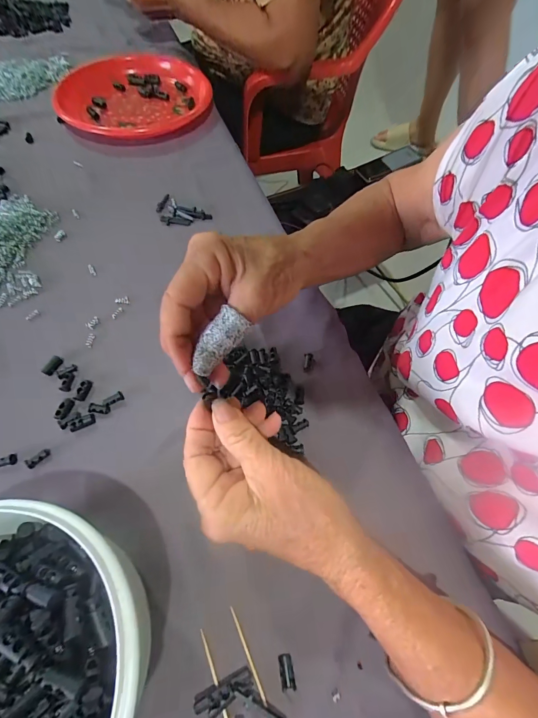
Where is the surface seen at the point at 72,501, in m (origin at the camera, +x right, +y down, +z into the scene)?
(-0.150, 0.109, 0.253)

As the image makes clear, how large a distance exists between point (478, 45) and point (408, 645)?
145.3 cm

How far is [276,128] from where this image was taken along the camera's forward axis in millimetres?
704

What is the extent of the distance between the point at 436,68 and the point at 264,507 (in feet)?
4.709

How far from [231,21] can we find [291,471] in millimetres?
685

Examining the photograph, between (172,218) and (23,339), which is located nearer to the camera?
(23,339)

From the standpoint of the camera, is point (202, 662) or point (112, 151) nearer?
point (202, 662)

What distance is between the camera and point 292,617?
0.751ft

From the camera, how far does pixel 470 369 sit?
0.230 metres

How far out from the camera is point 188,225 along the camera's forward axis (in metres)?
0.399

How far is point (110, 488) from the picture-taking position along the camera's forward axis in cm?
25.8

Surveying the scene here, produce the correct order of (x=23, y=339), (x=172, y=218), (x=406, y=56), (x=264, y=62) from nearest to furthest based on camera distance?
(x=23, y=339)
(x=172, y=218)
(x=264, y=62)
(x=406, y=56)

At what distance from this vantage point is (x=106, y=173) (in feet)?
1.425

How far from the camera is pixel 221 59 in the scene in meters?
0.644

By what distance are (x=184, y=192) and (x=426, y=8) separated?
4.173 feet

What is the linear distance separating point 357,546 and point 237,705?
0.130m

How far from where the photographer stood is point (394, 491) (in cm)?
27.0

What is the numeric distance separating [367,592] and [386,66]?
1545mm

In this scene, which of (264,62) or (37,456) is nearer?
(37,456)

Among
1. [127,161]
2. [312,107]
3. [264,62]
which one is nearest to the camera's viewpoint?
[127,161]

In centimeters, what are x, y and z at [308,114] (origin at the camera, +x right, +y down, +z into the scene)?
(8.6, -52.7, 71.5)

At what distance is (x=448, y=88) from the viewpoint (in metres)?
1.105

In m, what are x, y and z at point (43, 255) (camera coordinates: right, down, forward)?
(-0.252, -0.116, 0.370)
